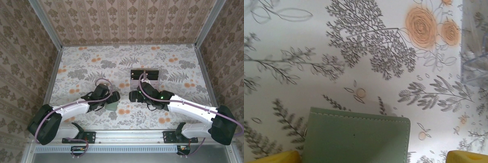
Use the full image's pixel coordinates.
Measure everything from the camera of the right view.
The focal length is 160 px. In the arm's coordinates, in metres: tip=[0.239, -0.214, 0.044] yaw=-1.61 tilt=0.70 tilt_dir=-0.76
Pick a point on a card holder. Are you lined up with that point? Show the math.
Card holder: at (354, 152)
Going straight down, the gripper lands at: (370, 151)
Gap right in the picture ≈ -0.010 m
Gap up in the picture ≈ 0.002 m
Picture right, in the arm's axes = (cos(yaw), sin(yaw)) = (cos(-1.61), sin(-1.61)) = (-0.039, -0.999)
Picture up, in the arm's axes = (-sin(yaw), cos(yaw)) = (0.999, -0.039)
Move = gap right × picture right + gap up × picture up = -0.010 × (-0.039, -0.999) + 0.002 × (0.999, -0.039) = (0.002, 0.010) m
New position = tip + move = (0.239, -0.214) + (0.002, 0.010) = (0.241, -0.204) m
Length of the move = √(0.002² + 0.010²) = 0.010 m
Lined up (within 0.02 m)? 0.010 < 0.02, so yes
